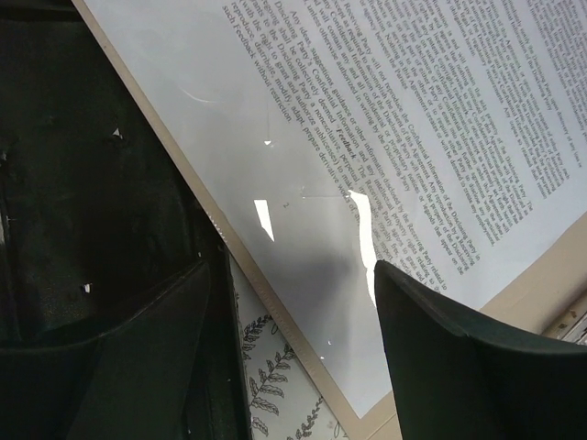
Which object lies further away from the lens, the point at <46, 264> or the point at <317, 26>? point at <317, 26>
I want the one farther from the camera, the point at <519, 320> or the point at <311, 386>. point at <519, 320>
Pick the farther one: the point at <38, 224> or the point at <287, 357>. point at <287, 357>
Work out how far the point at <430, 65> is from the camera's viewpoint. I need it in centimetres. No need to be exact. Digits only. 18
How much distance lies between the point at <311, 386> and the point at <38, 224>, point to point? I need it in centimetres. No need to be exact. Digits only. 13
Distance, the point at <287, 357> to the point at <46, 264>? I need it in centimetres. No need to be exact. Digits only. 10
